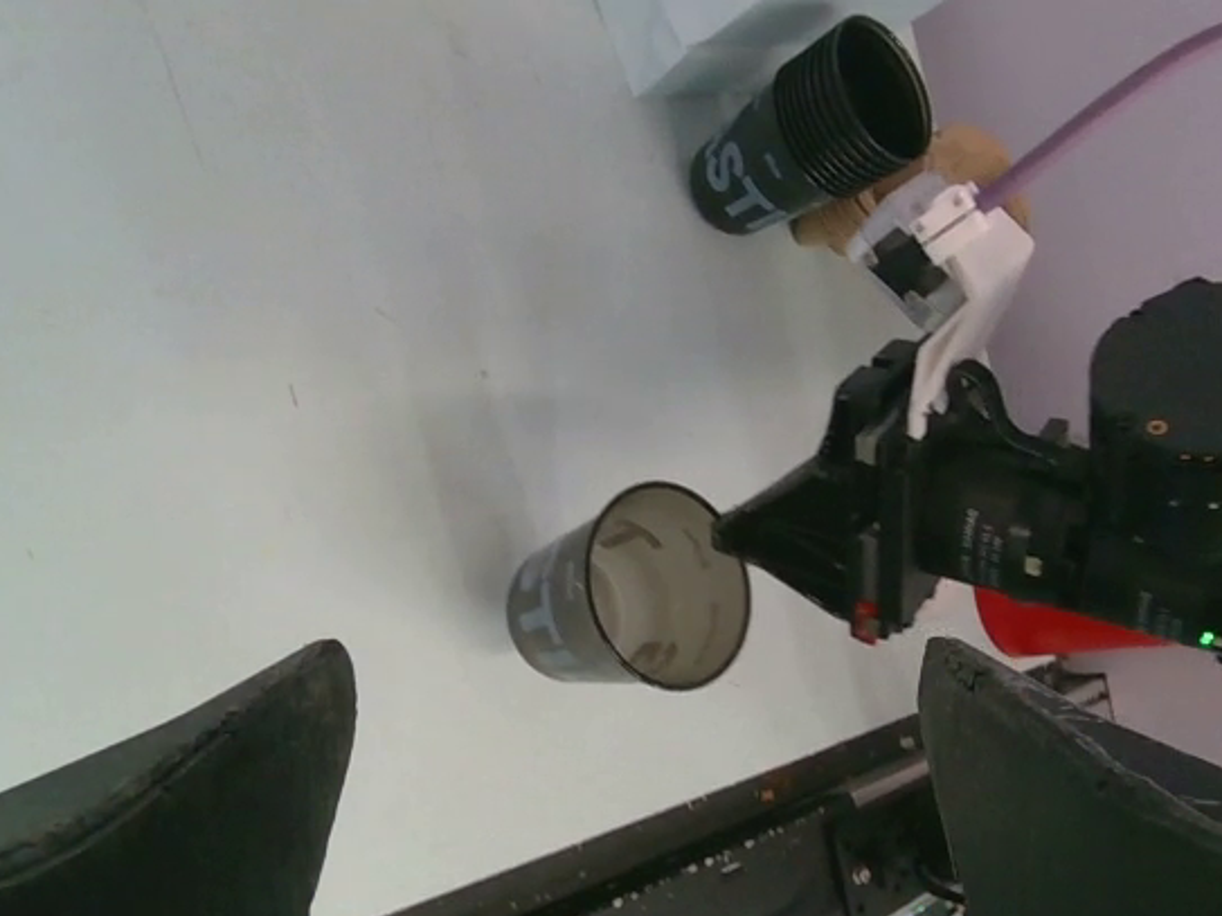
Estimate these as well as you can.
Tip to tip, the black cup at pixel (827, 133) measures about 0.15 metres.
From the viewpoint of this photo, the black cup at pixel (827, 133) is 0.54 metres away.
The width of the black cup at pixel (827, 133) is 0.08 metres.
